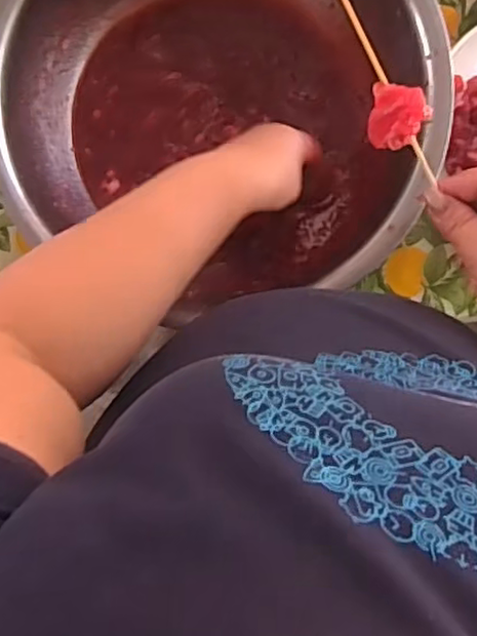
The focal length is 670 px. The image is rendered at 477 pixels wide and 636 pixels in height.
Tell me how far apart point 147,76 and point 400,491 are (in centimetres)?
49.9

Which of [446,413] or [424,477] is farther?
[446,413]

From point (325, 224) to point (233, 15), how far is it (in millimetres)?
221

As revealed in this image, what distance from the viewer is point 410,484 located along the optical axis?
0.775 feet

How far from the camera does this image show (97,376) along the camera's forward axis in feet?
1.381

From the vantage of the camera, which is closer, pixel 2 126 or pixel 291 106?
pixel 2 126

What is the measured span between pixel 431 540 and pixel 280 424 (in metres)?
0.062

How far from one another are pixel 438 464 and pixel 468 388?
0.109 m

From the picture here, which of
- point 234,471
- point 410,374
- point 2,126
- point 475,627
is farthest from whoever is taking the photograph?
point 2,126

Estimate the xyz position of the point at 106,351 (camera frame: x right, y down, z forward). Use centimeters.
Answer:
(-8.3, 2.1, 42.1)

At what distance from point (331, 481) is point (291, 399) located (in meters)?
0.036

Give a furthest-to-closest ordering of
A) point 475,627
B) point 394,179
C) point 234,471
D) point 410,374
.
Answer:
point 394,179
point 410,374
point 234,471
point 475,627

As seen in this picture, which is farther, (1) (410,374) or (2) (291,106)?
(2) (291,106)

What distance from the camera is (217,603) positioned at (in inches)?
7.65

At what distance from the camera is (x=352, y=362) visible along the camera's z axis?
35.0 cm

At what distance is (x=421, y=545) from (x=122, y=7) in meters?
0.557

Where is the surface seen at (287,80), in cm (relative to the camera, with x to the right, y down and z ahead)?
(4.7, -22.7, 62.1)

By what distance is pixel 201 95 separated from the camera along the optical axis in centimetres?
61.8

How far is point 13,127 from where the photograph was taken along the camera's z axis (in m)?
0.550

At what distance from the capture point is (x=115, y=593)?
19.7 centimetres

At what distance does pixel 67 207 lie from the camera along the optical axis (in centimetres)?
59.0

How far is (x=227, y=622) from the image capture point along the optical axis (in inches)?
7.51

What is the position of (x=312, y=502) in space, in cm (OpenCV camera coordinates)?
(2.4, 5.9, 22.1)
